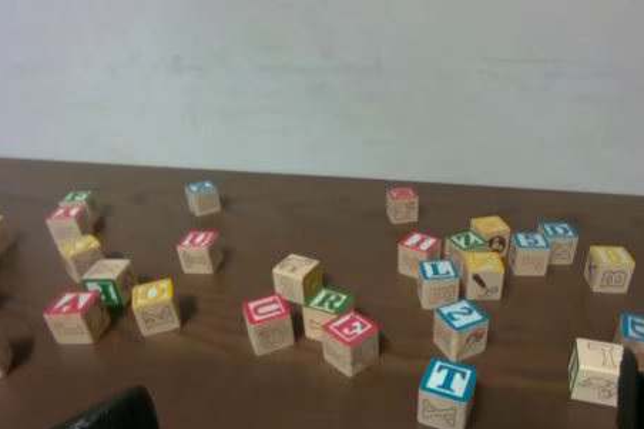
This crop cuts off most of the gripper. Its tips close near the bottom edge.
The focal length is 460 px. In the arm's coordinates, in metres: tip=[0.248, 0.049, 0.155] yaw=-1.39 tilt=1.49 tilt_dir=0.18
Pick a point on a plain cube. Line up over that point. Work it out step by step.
Plain cube: pixel (594, 361)
Spot straight below the gripper: below the image
Gap right in the image ≈ 0.135 m
Gap up in the image ≈ 0.160 m
Image right, in the arm's axes = (cos(yaw), sin(yaw)) = (cos(-1.39), sin(-1.39)) = (0.180, -0.984)
Image up, in the arm's axes = (-sin(yaw), cos(yaw)) = (0.984, 0.180)
Move = gap right × image right + gap up × image up = 0.135 × (0.180, -0.984) + 0.160 × (0.984, 0.180) = (0.182, -0.104) m
Target = tip + move = (0.248, 0.049) + (0.182, -0.104) = (0.430, -0.055) m
Distance to move = √(0.182² + (-0.104)²) = 0.210 m
Lined up already (within 0.02 m)? 0.210 ≥ 0.02, so no
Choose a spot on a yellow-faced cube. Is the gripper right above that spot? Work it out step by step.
Yellow-faced cube: pixel (610, 264)
Spot straight below the gripper: below the image
Gap right in the image ≈ 0.194 m
Gap up in the image ≈ 0.276 m
Image right, in the arm's axes = (cos(yaw), sin(yaw)) = (cos(-1.39), sin(-1.39)) = (0.180, -0.984)
Image up, in the arm's axes = (-sin(yaw), cos(yaw)) = (0.984, 0.180)
Move = gap right × image right + gap up × image up = 0.194 × (0.180, -0.984) + 0.276 × (0.984, 0.180) = (0.307, -0.141) m
Target = tip + move = (0.248, 0.049) + (0.307, -0.141) = (0.555, -0.092) m
Distance to move = √(0.307² + (-0.141)²) = 0.338 m
Lined up (within 0.02 m)? 0.338 ≥ 0.02, so no
